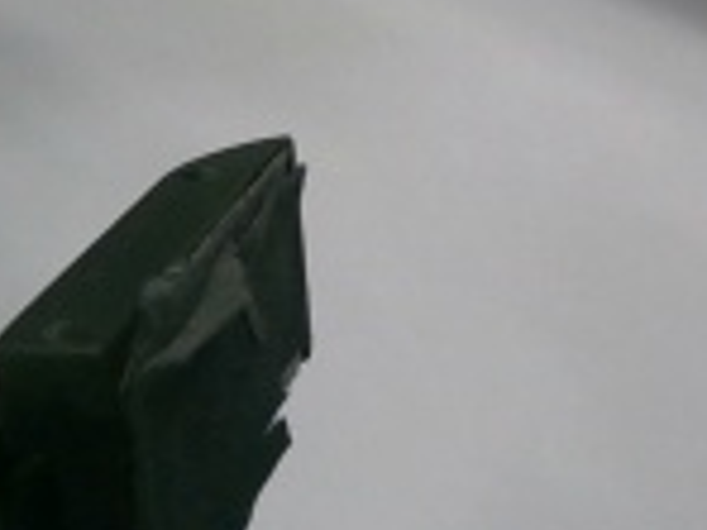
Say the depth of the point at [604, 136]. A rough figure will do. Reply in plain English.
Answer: The picture puts the point at [604, 136] at a depth of 260 millimeters.
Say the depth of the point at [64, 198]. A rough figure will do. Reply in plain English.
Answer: The picture puts the point at [64, 198] at a depth of 321 millimeters.
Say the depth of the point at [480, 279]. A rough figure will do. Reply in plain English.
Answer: The picture puts the point at [480, 279] at a depth of 254 millimeters.
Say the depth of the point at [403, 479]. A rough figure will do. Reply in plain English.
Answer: The picture puts the point at [403, 479] at a depth of 236 millimeters.
